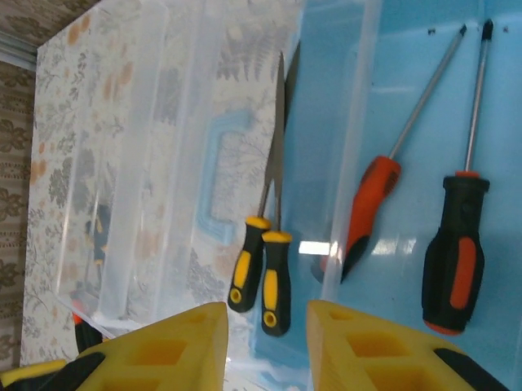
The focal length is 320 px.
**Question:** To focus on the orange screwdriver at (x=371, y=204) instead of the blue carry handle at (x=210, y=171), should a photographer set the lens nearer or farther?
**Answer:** Nearer.

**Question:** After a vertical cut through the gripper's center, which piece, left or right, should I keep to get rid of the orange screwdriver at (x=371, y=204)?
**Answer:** Left.

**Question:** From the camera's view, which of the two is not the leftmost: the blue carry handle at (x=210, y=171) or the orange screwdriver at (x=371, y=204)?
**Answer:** The orange screwdriver.

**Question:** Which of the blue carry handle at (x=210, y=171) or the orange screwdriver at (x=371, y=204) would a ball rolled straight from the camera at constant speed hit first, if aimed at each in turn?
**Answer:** The orange screwdriver.

